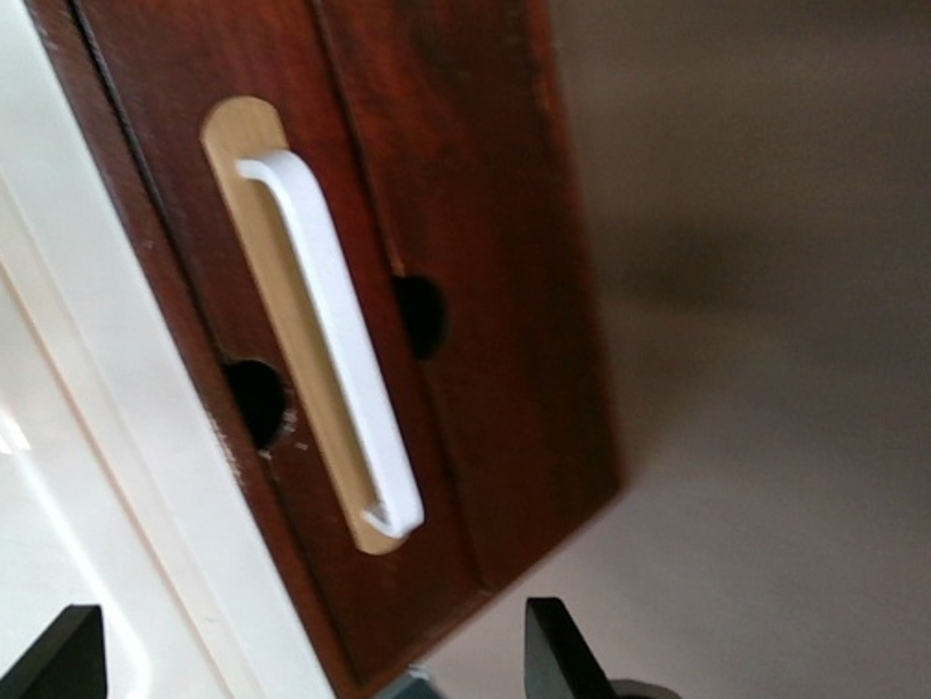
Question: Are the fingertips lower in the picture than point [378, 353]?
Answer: Yes.

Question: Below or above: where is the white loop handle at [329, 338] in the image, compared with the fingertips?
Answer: The white loop handle at [329, 338] appears above the fingertips in the image.

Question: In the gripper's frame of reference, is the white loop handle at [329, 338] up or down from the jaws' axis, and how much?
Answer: The gripper's vertical error to the white loop handle at [329, 338], expressed in its own frame, is 1.5 in up.

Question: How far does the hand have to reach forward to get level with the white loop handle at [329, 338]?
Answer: In the gripper's forward direction, the gap from the tips to the white loop handle at [329, 338] measures 4.2 in.

